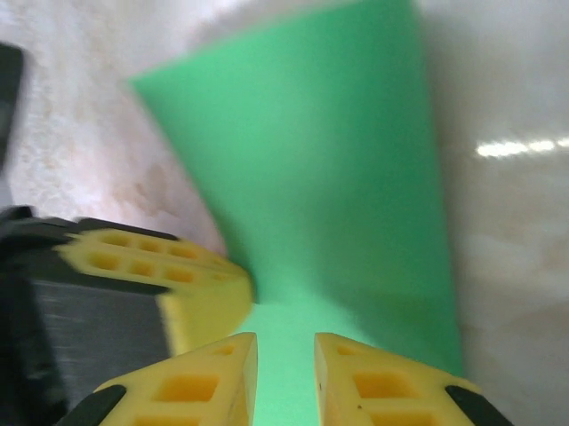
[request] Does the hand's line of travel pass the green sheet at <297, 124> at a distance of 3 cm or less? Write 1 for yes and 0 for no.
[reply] 0
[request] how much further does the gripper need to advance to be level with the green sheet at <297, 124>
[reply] 3.3 cm
